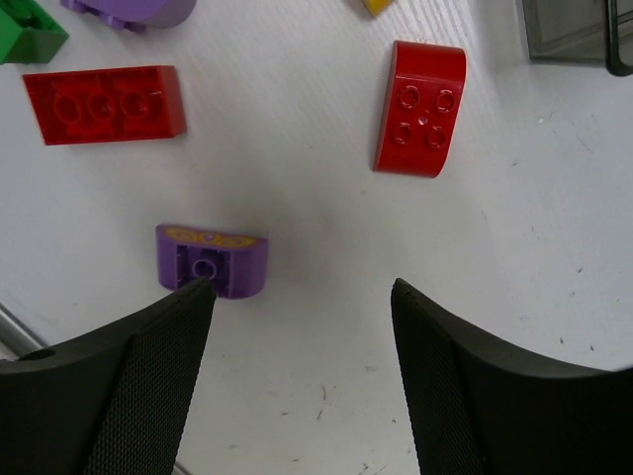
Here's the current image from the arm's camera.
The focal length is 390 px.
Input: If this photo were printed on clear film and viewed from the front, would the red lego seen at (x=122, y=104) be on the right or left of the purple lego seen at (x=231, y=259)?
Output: left
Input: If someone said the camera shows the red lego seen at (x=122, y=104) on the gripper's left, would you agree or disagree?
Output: agree
